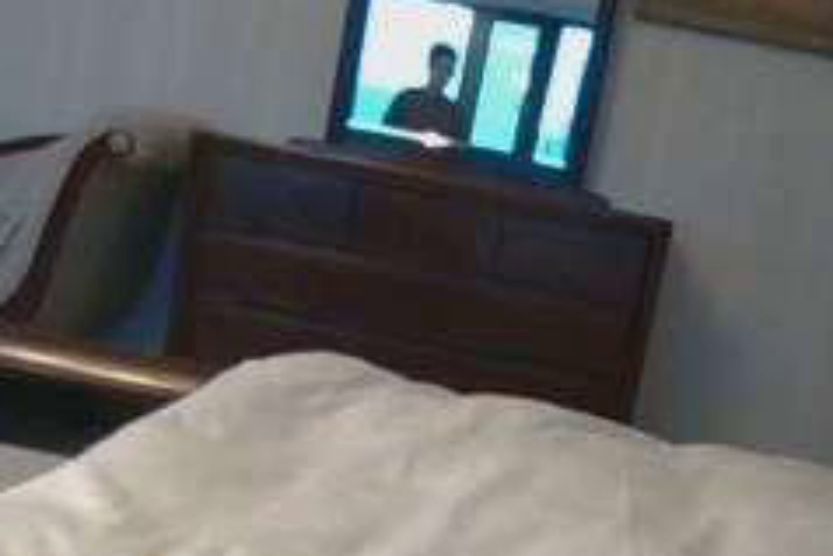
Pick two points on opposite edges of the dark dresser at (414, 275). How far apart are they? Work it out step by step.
Real span ≈ 113.6 cm
Edge pixels: (183, 245), (652, 306)
Span in the image = √((652 − 183)² + (306 − 245)²) = 473 px
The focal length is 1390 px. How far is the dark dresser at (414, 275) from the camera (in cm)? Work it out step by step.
Distance from the camera = focal length × real span ÷ span in the image = 1390 × 113.6 ÷ 473 = 333.8 cm
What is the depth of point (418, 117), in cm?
370.9
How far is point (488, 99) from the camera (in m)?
3.70
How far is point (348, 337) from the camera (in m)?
3.35
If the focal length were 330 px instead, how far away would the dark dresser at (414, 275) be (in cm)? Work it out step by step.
Distance from the camera = focal length × real span ÷ span in the image = 330 × 113.6 ÷ 473 = 79.3 cm
